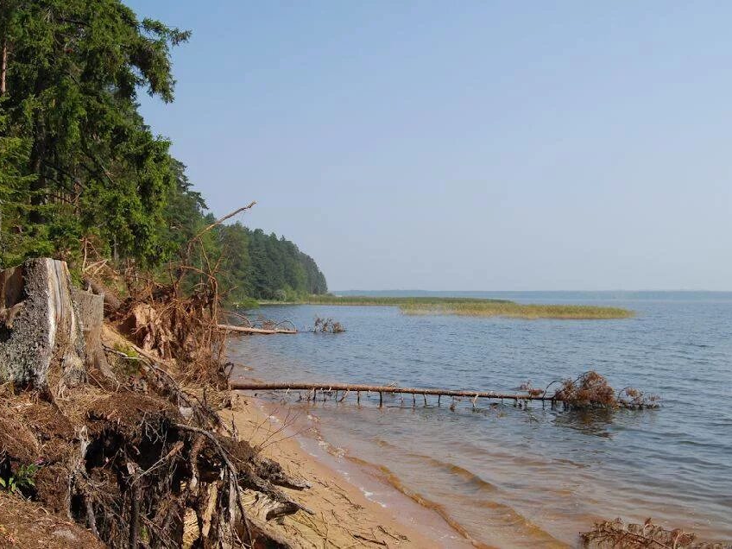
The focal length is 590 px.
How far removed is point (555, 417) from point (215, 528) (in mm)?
13584

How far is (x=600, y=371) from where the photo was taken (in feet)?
83.0

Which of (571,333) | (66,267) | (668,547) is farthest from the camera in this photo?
(571,333)

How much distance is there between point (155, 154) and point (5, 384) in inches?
514

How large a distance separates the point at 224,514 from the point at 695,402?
18484mm

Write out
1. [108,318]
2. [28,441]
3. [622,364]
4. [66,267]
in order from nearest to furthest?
1. [28,441]
2. [66,267]
3. [108,318]
4. [622,364]

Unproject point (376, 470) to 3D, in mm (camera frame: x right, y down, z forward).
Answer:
(186, 3405, 10276)

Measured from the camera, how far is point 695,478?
1106 cm

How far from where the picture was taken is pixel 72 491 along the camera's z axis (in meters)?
3.83

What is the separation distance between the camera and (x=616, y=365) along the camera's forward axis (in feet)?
89.0

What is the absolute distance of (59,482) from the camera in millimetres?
3725

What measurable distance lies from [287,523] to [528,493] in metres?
5.22

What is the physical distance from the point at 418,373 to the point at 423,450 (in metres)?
12.1

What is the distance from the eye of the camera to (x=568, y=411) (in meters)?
16.8

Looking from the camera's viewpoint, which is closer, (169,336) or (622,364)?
(169,336)

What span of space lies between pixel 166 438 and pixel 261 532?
1.00m

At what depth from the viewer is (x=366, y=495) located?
8641 mm

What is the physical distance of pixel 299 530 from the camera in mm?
5913

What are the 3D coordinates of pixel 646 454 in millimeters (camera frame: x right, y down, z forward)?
(5946, 3811, 12626)

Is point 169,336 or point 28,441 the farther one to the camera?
point 169,336

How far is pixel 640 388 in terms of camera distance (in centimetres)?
2144

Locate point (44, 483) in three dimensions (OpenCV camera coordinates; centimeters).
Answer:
(-202, 131, 369)

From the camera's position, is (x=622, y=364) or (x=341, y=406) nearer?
(x=341, y=406)
